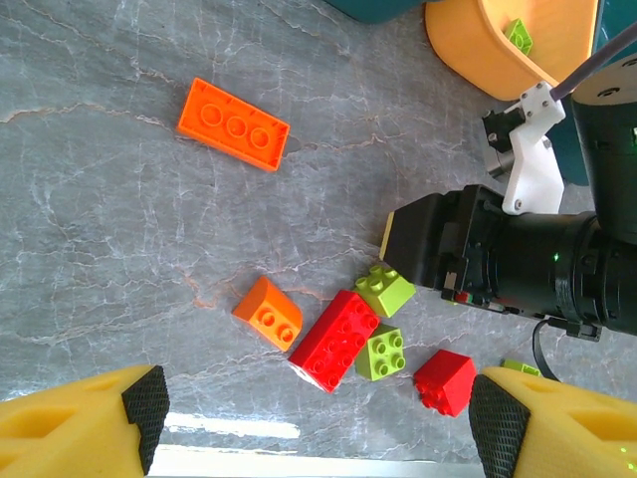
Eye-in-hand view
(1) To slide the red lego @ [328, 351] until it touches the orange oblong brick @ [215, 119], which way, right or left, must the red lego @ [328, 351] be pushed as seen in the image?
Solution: left
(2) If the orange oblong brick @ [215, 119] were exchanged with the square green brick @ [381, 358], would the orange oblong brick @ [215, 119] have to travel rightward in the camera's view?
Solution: yes
